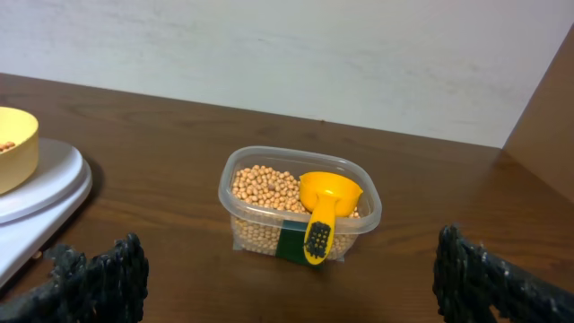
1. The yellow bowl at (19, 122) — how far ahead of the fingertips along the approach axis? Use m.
0.216 m from the fingertips.
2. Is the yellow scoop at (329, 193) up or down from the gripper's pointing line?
It's down.
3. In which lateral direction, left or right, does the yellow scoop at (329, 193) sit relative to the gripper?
That's right.
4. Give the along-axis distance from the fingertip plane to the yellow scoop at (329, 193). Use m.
0.183 m in the pointing direction.
